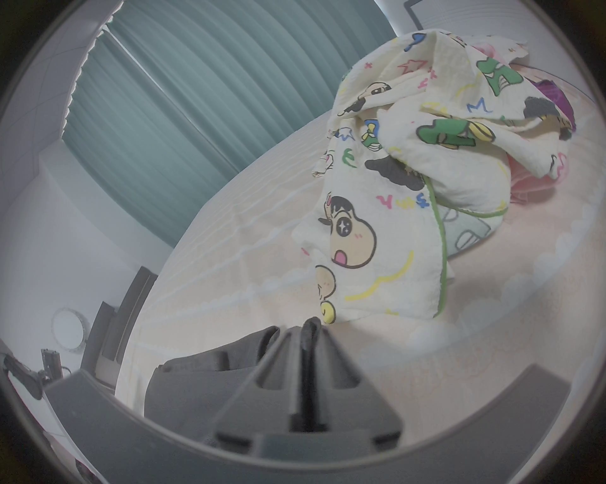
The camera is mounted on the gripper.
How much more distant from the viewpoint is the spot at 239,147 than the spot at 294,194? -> Around 94.0 cm, I think.
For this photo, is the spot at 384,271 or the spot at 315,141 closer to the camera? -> The spot at 384,271 is in front.
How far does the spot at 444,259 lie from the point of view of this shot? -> Close to 6.2 cm.
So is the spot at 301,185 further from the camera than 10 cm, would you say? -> Yes
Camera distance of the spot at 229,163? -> 129.0 cm, roughly.
